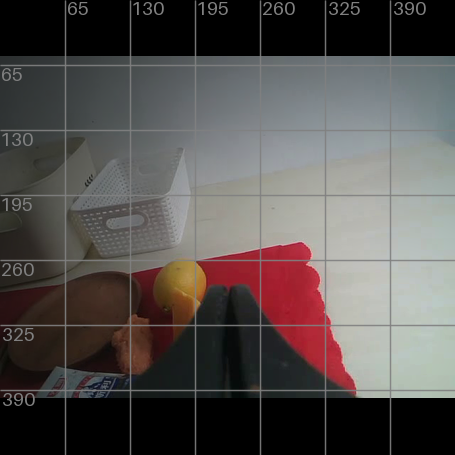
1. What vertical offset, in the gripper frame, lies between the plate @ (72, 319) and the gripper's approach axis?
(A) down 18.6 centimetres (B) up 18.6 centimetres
A
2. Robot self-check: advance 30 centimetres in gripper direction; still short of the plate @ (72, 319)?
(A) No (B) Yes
A
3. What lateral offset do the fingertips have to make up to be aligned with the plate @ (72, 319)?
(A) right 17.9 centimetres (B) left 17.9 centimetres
B
